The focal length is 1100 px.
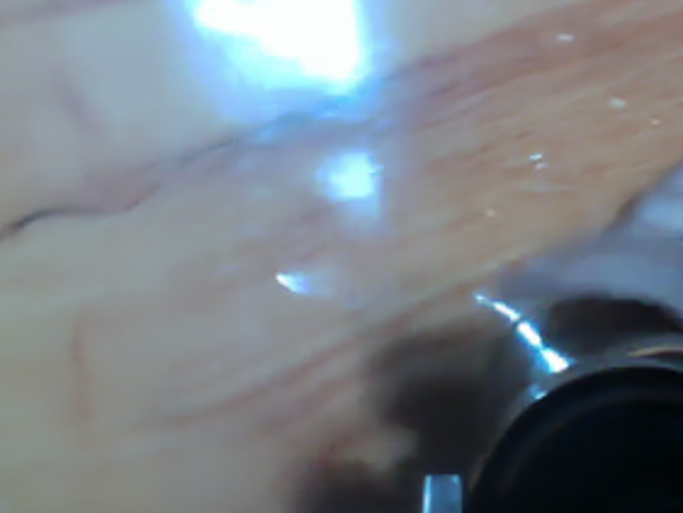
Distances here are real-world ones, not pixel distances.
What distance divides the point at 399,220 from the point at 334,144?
1.12 inches

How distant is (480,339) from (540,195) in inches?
1.80

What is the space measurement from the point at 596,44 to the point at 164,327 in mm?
148

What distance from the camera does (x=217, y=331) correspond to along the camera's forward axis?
1.046 ft

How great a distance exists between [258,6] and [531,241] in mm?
103

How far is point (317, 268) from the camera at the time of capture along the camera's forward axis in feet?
1.041

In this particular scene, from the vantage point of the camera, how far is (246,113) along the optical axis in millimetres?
313

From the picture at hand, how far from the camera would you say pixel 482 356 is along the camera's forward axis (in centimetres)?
32.0

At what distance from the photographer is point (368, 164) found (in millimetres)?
315

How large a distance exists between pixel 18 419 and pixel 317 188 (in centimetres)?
10.6

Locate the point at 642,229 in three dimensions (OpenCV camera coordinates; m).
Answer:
(0.084, -0.007, 0.302)

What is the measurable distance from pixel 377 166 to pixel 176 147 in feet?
0.186

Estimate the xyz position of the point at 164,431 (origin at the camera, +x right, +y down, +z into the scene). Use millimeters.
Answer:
(-50, 50, 322)

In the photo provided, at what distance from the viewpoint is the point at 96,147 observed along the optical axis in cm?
31.4

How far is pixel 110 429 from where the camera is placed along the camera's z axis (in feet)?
1.054

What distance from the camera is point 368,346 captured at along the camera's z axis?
0.320 m

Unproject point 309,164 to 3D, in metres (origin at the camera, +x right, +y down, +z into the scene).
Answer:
(-0.009, -0.026, 0.314)

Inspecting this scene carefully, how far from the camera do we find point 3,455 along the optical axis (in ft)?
1.055
